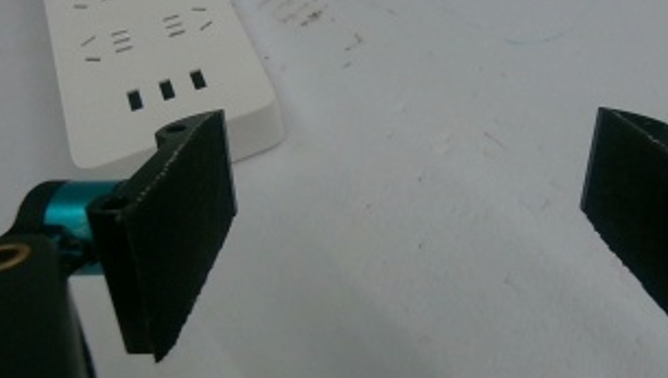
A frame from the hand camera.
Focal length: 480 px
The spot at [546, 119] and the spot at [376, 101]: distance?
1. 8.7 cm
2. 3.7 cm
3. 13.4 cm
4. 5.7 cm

1.

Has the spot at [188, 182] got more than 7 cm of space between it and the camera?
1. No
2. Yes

2.

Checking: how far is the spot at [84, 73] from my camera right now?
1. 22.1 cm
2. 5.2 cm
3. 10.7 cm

1.

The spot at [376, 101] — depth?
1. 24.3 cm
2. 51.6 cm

1.

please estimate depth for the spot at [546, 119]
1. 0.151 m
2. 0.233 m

2.

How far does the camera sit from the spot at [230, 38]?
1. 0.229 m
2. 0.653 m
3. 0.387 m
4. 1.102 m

1.

